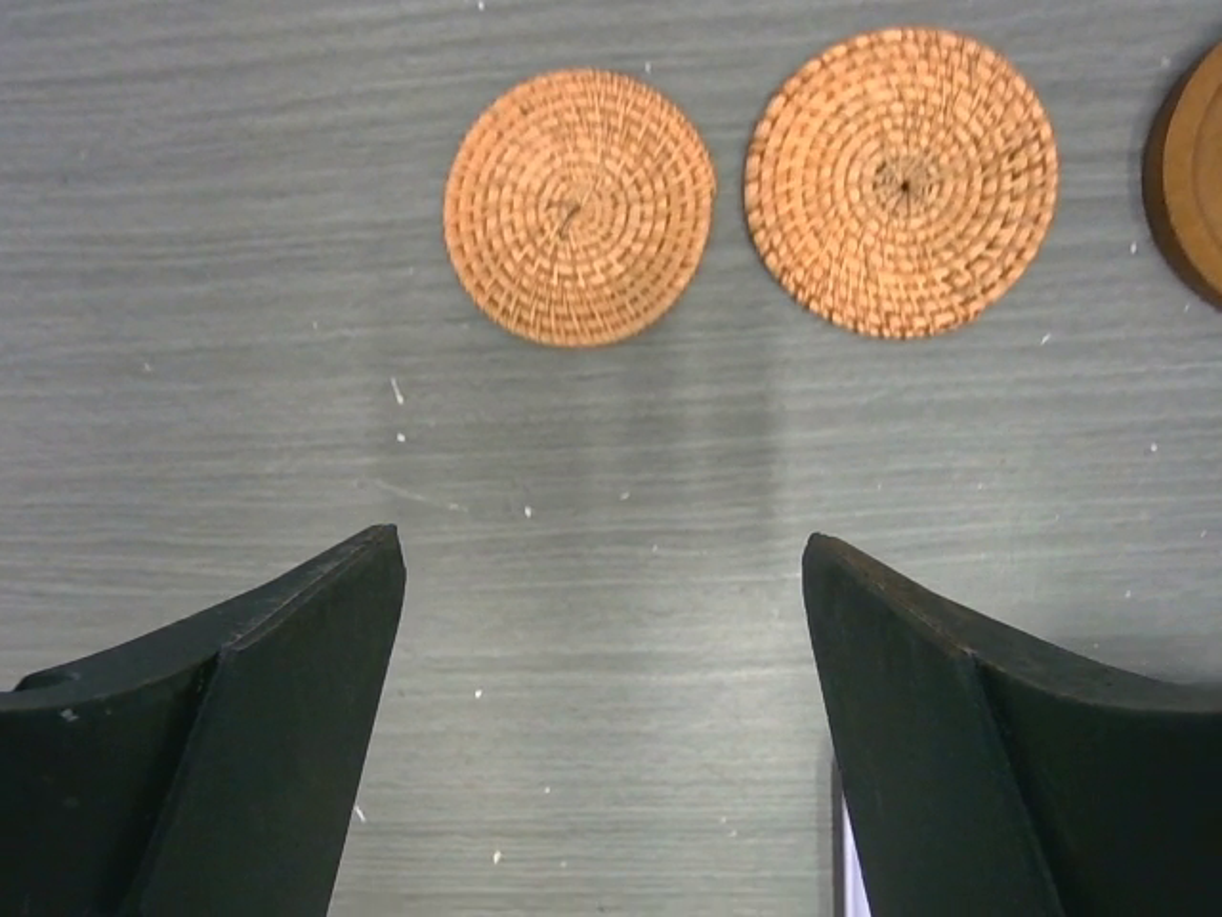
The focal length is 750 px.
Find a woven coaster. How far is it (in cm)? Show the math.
Pixel: (902, 157)
Endpoints: (790, 292), (1013, 69)
Size in pixels = √((1013 - 790)² + (292 - 69)²) = 315 px
Real size ≈ 10.7 cm
Depth = focal length × real size / size in pixels = 750 × 10.7 / 315 = 25.5 cm
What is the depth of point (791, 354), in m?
0.27
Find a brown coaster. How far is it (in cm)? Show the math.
Pixel: (583, 182)
Endpoints: (526, 338), (629, 79)
Size in pixels = √((629 - 526)² + (338 - 79)²) = 279 px
Real size ≈ 9.9 cm
Depth = focal length × real size / size in pixels = 750 × 9.9 / 279 = 26.6 cm
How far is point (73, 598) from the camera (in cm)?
29.8
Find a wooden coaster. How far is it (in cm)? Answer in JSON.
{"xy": [1180, 190], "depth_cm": 24.8}
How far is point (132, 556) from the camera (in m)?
0.29
